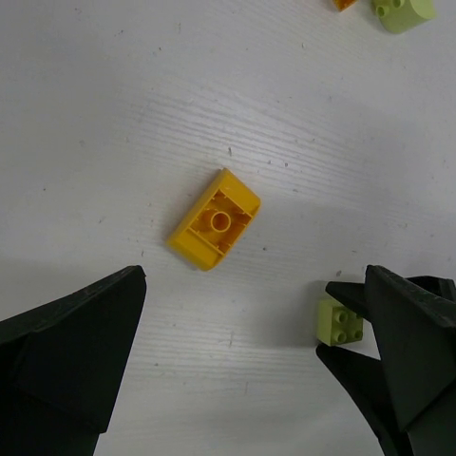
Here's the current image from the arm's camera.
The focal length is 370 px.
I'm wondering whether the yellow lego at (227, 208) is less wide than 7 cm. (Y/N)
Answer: Y
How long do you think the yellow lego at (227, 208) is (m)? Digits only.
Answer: 0.059
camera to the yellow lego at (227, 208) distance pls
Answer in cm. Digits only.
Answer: 23.7
